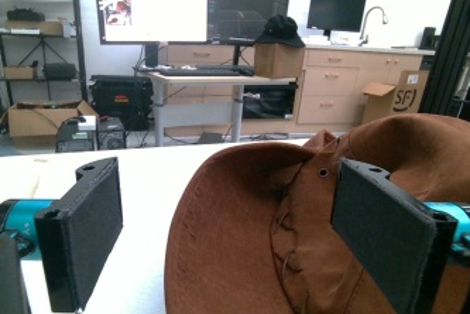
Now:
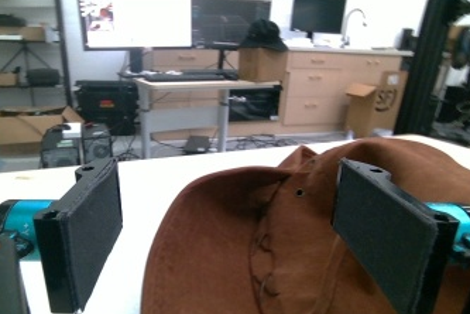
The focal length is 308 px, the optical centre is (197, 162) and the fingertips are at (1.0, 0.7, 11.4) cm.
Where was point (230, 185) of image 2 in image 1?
[252, 164]
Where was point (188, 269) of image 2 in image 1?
[210, 241]
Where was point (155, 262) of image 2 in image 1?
[179, 228]
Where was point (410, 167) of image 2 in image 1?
[448, 137]
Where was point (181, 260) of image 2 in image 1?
[203, 231]
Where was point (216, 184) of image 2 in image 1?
[238, 160]
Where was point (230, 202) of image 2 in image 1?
[251, 181]
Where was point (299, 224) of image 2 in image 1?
[323, 203]
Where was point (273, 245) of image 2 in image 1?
[295, 223]
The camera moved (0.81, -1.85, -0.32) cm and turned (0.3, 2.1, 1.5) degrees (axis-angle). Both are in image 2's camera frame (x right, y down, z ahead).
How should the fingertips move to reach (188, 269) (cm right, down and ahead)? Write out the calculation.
In image 1: (210, 241)
Lens distortion: small
Without the rotation = (210, 241) rotated by (-0.3, -2.1, -1.5) degrees = (201, 242)
Shift in y = 242 - 269 = -27 px
Pixels from centre = 242 - 162 = 80 px
Depth = (focal length * move down - pixels from centre * move ahead) / shift = (308 * (-1.85) - 80 * (-0.32)) / (-27) = (-569.8 - (-25.6)) / (-27) = -544.2 / (-27) = 20.2 cm
Right of the camera = (x - centre x) * depth / focal length = (188 - 197) * 20.2 / 308 = -0.6 cm
Down from the camera = (y - centre y) * depth / focal length = (269 - 162) * 20.2 / 308 = 7.0 cm
Offset = (right, down, depth) - fingertips = (-0.6, 7.0, 20.2) - (1.0, 0.7, 11.4) = (-1.6, 6.3, 8.8) cm
Is that point where the fingertips would close? no
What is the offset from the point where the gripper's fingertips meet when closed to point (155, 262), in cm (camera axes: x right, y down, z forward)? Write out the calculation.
In image 1: (179, 228)
Lens distortion: small
Without the rotation = (179, 228) rotated by (-0.3, -2.1, -1.5) degrees = (169, 230)
Shift in y = 230 - 262 = -32 px
Pixels from centre = 230 - 162 = 68 px
Depth = (focal length * move down - pixels from centre * move ahead) / shift = (308 * (-1.85) - 68 * (-0.32)) / (-32) = (-569.8 - (-21.76)) / (-32) = -548.04 / (-32) = 17.1 cm
Right of the camera = (x - centre x) * depth / focal length = (155 - 197) * 17.1 / 308 = -2.3 cm
Down from the camera = (y - centre y) * depth / focal length = (262 - 162) * 17.1 / 308 = 5.6 cm
Offset = (right, down, depth) - fingertips = (-2.3, 5.6, 17.1) - (1.0, 0.7, 11.4) = (-3.3, 4.9, 5.7) cm
Is that point where the fingertips would close? no
